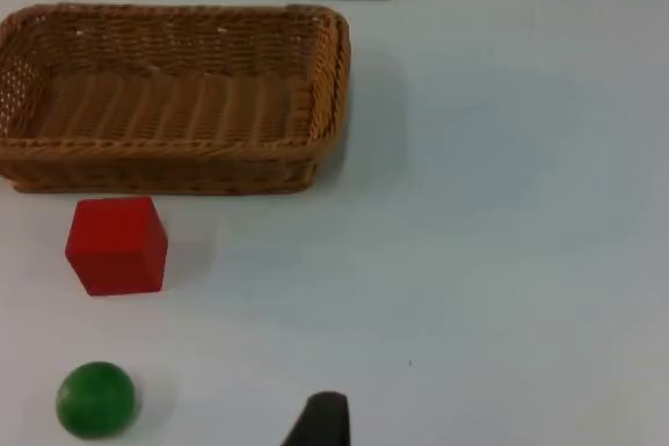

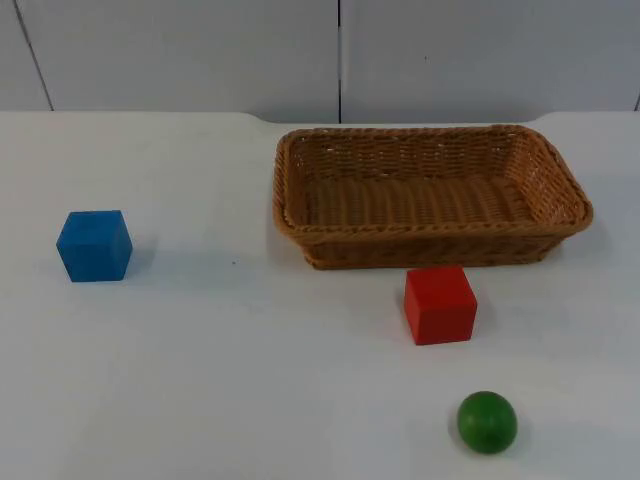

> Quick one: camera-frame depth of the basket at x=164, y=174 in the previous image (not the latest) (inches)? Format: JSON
{"value_in": 21}
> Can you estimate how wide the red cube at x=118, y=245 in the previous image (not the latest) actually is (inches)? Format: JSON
{"value_in": 3}
